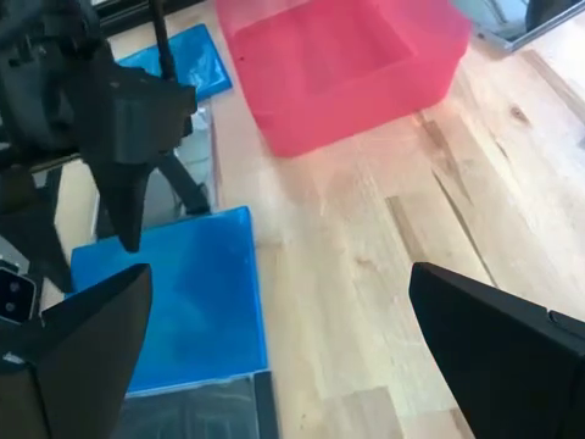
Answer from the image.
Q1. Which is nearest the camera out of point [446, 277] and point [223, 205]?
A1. point [446, 277]

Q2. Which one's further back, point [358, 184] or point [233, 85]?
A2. point [233, 85]

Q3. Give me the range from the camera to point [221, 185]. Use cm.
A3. 37

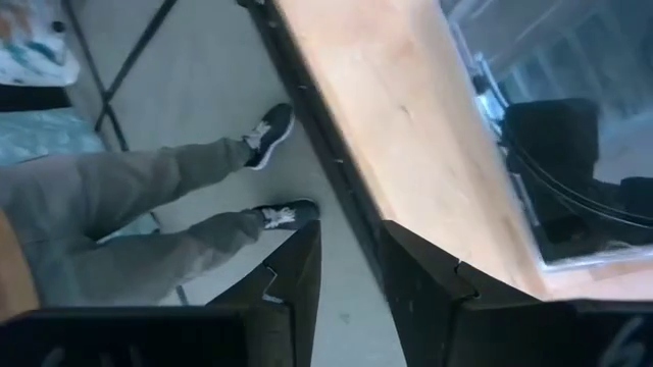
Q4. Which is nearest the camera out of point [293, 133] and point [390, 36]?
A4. point [390, 36]

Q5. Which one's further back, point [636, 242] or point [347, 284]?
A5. point [347, 284]

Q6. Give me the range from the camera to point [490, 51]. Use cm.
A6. 13

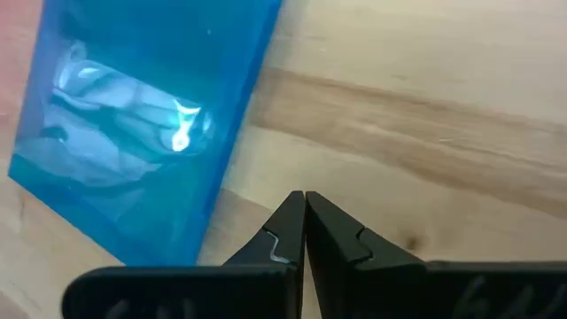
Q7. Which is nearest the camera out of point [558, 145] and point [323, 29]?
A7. point [558, 145]

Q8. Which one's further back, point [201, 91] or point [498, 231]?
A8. point [201, 91]

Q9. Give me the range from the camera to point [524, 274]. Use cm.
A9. 3

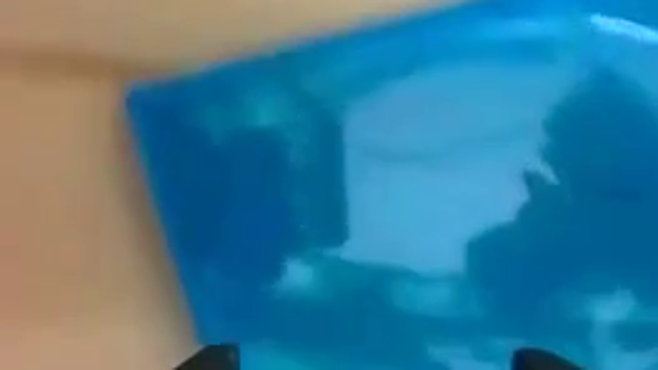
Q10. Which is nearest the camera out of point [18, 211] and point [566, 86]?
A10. point [18, 211]

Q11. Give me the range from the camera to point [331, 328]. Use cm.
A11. 20

